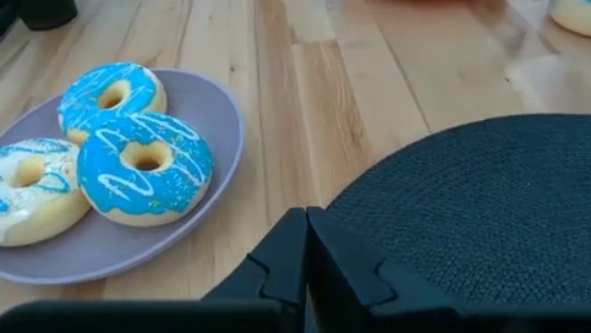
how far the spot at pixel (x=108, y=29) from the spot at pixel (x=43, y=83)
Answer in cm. 10.7 centimeters
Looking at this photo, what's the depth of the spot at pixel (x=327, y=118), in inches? 12.2 inches
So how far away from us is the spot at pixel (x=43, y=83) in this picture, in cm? 38.6 centimeters
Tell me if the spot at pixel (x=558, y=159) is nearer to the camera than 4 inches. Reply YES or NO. NO
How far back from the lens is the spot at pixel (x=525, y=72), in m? 0.326 meters
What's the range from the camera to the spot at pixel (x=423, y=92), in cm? 32.1 centimeters
